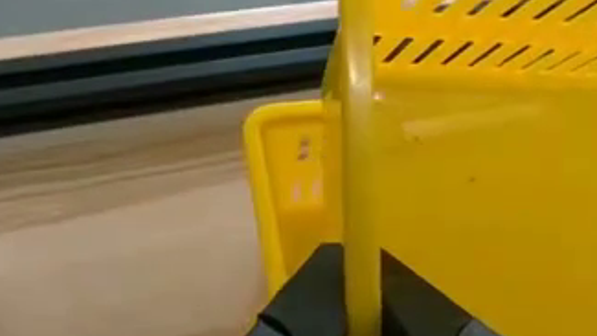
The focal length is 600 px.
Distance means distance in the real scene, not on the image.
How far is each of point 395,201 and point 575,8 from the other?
63mm

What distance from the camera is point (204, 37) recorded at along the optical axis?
0.255 metres

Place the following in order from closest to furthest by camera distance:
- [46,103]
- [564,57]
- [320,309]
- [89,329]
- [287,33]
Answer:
[320,309] < [564,57] < [89,329] < [46,103] < [287,33]

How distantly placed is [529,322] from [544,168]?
0.044 meters

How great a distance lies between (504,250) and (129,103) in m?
0.150

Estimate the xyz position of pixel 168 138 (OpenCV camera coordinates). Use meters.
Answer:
(-0.050, -0.011, 0.229)

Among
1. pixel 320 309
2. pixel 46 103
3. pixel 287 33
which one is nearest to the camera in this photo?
pixel 320 309

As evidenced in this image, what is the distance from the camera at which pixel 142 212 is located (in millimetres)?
213

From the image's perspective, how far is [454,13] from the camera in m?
0.132

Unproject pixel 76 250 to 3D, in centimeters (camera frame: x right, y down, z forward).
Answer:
(-7.6, 2.8, 20.5)

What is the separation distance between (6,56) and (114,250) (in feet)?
0.311

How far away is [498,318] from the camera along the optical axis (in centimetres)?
16.4

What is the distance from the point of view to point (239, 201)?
0.725 ft

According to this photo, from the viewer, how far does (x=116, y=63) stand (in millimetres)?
243

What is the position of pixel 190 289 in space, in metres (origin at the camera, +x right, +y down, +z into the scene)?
(-0.037, 0.041, 0.204)

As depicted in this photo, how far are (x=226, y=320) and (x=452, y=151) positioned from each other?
0.310 feet

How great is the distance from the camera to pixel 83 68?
9.44 inches

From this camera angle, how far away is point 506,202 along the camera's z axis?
6.56 inches

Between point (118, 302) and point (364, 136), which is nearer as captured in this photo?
point (364, 136)

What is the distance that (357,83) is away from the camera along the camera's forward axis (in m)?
0.089

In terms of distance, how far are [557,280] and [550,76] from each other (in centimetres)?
5.8

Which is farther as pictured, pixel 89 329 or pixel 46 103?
pixel 46 103

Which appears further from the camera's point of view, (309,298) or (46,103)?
(46,103)
